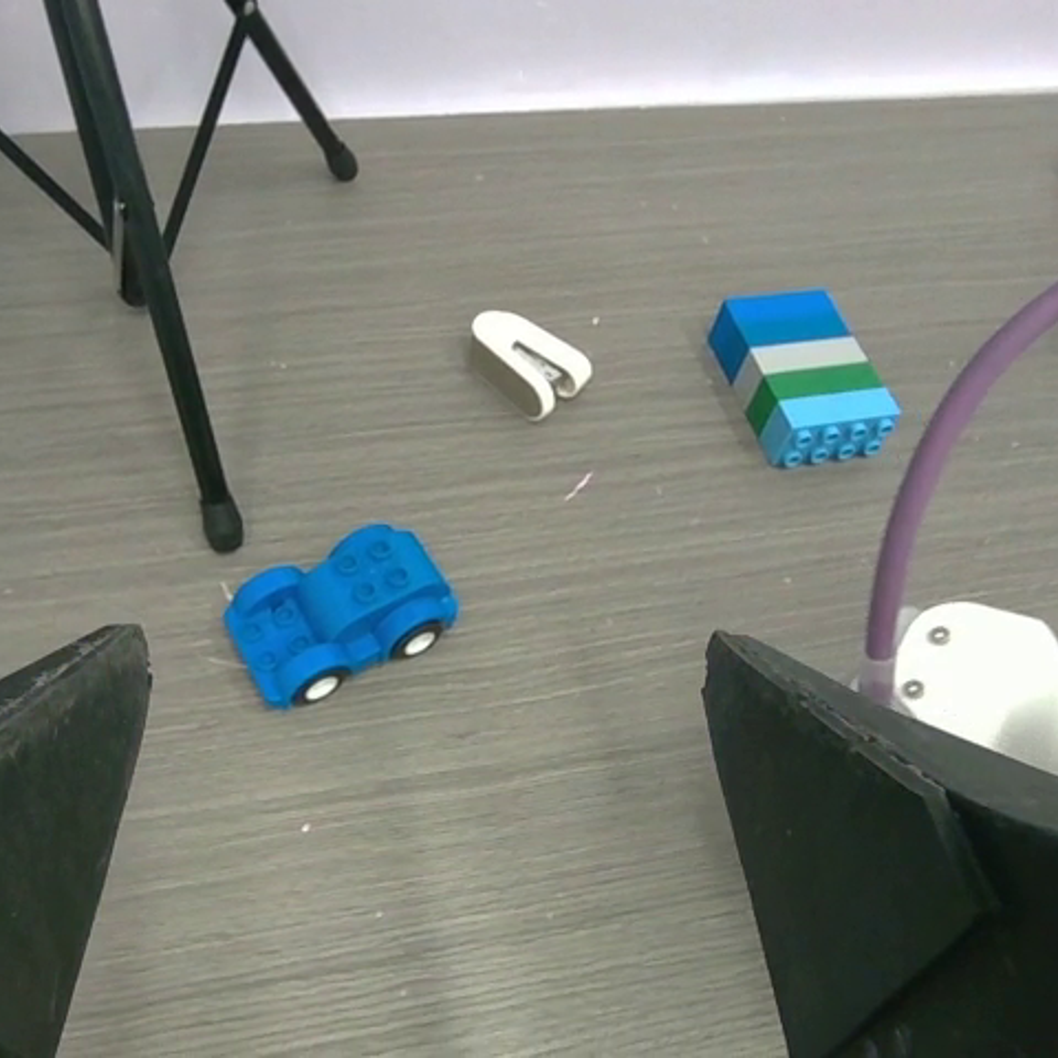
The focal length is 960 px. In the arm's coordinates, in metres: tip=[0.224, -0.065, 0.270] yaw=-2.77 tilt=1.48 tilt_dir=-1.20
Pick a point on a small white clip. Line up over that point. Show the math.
Small white clip: at (532, 362)
Spot straight below the gripper: (386, 969)
Error right in the image: about 0.068 m
Error up in the image: about 0.296 m
Image right, in the arm's axes = (cos(yaw), sin(yaw)) = (cos(-2.77), sin(-2.77)) = (-0.932, -0.363)
Image up, in the arm's axes = (-sin(yaw), cos(yaw)) = (0.363, -0.932)
Move = error right * image right + error up * image up = 0.068 * (-0.932, -0.363) + 0.296 * (0.363, -0.932) = (0.044, -0.301) m
Target = tip + move = (0.224, -0.065) + (0.044, -0.301) = (0.268, -0.366) m
Length of the move = sqrt(0.044^2 + (-0.301)^2) = 0.304 m
Lined up before the move (within 0.02 m)? 0.304 >= 0.02, so no
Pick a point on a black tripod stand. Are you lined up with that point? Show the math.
Black tripod stand: at (135, 243)
Spot straight below the gripper: (386, 969)
Error right in the image: about -0.114 m
Error up in the image: about 0.248 m
Image right, in the arm's axes = (cos(yaw), sin(yaw)) = (cos(-2.77), sin(-2.77)) = (-0.932, -0.363)
Image up, in the arm's axes = (-sin(yaw), cos(yaw)) = (0.363, -0.932)
Move = error right * image right + error up * image up = -0.114 * (-0.932, -0.363) + 0.248 * (0.363, -0.932) = (0.196, -0.190) m
Target = tip + move = (0.224, -0.065) + (0.196, -0.190) = (0.420, -0.255) m
Length of the move = sqrt(0.196^2 + (-0.190)^2) = 0.273 m
Lined up (within 0.02 m)? 0.273 >= 0.02, so no
